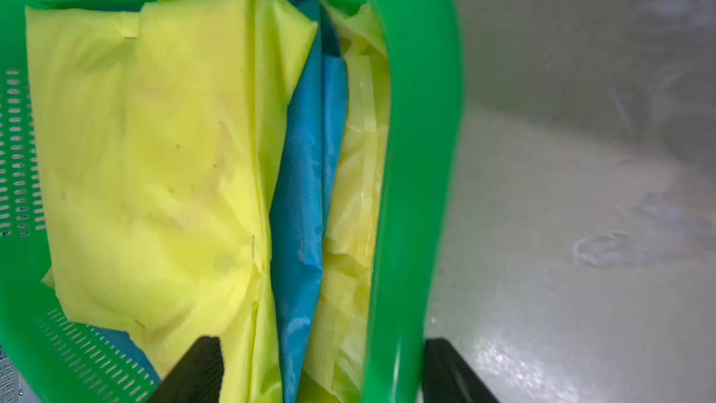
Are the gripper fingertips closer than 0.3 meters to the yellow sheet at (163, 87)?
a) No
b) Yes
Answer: b)
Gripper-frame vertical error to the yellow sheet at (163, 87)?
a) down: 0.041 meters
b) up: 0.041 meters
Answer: b)
